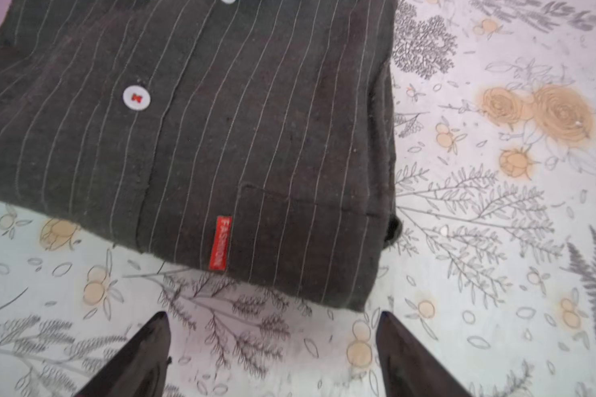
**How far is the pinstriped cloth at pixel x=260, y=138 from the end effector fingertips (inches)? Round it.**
3

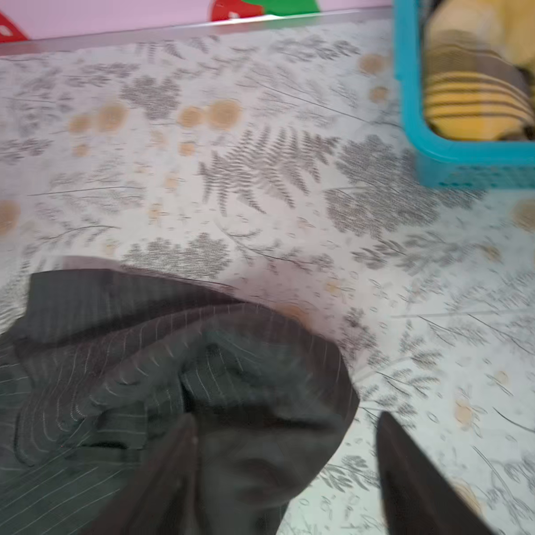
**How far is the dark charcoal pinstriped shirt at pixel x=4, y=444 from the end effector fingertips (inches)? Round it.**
10

